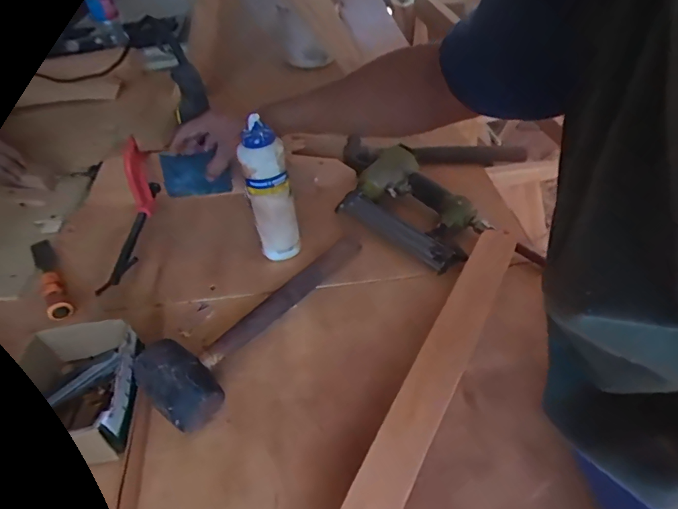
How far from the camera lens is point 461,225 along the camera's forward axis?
2.061 feet

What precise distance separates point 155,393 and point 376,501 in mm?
242

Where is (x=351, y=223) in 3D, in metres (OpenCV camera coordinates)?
(0.019, -0.047, 0.655)

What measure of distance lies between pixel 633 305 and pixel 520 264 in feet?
1.518

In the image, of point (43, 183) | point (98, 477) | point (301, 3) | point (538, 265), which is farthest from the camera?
point (301, 3)

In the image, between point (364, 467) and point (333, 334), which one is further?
point (333, 334)

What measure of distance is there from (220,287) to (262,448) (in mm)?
235

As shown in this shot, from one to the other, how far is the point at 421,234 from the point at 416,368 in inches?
8.94

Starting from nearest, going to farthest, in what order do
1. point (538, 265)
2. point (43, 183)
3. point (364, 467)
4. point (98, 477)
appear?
point (364, 467) < point (98, 477) < point (538, 265) < point (43, 183)

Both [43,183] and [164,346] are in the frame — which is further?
[43,183]

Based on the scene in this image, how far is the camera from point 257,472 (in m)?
0.425

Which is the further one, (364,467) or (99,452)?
(99,452)

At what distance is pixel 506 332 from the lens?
1.687 ft

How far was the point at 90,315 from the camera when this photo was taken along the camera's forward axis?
55.8cm

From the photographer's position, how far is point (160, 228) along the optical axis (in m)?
0.647

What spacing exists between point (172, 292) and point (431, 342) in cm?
35.2

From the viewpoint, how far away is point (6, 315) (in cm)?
56.8

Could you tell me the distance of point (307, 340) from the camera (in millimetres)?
524

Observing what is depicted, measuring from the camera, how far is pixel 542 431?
1.461 feet

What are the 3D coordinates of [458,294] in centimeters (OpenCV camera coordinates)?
(14.1, 4.7, 50.6)

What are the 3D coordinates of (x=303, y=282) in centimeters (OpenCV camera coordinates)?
(-4.7, 3.7, 57.0)

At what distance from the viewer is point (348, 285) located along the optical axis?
22.80 inches

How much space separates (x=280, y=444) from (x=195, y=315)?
20.5cm
